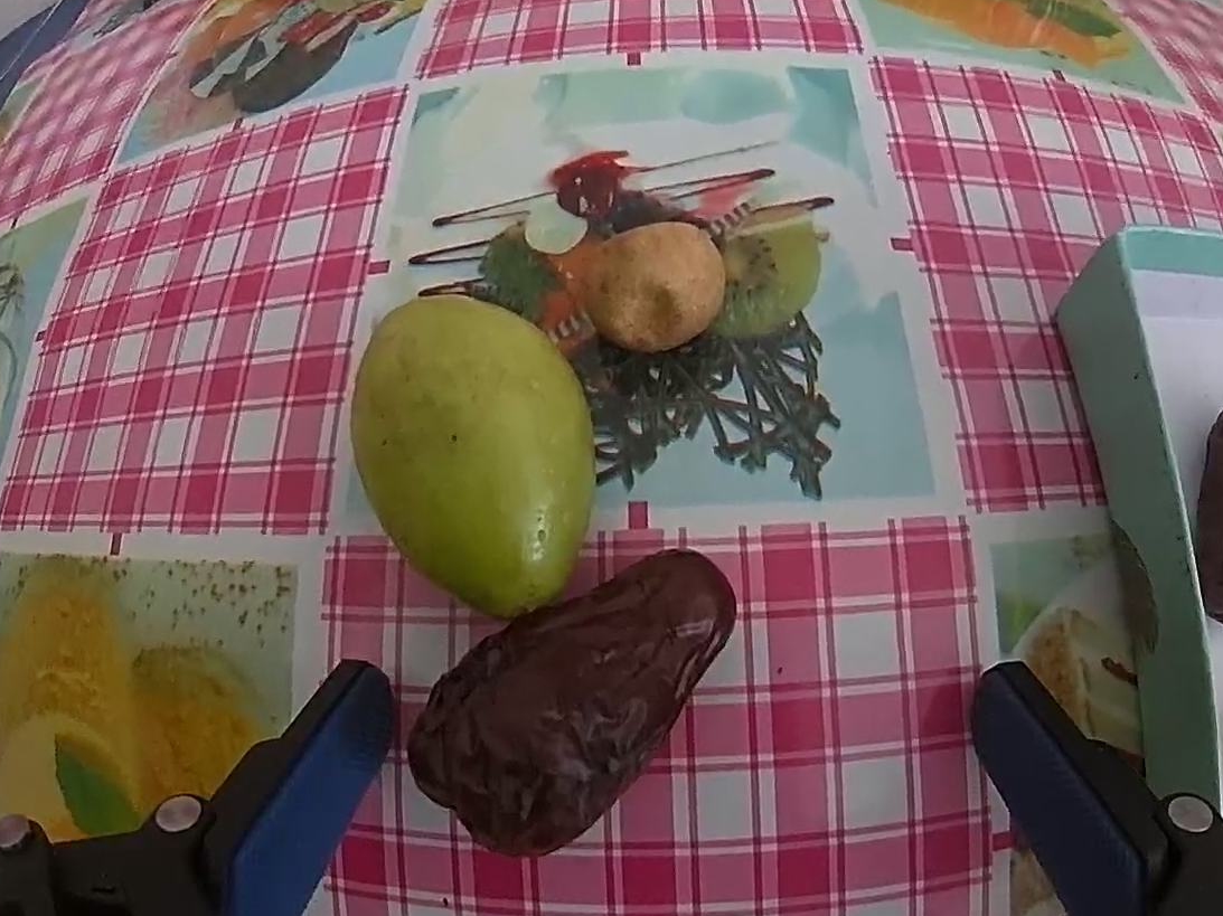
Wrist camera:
<question>will need to grip the dark wrinkled fruit at 527,739, how wide is it
Measure in inches. No need to be exact. Don't use digits.</question>
<answer>one inch</answer>
<question>If I'm looking through this camera, how far away is the dark wrinkled fruit at 527,739? Measure in inches. No need to be exact. Don't use digits.</question>
<answer>three inches</answer>
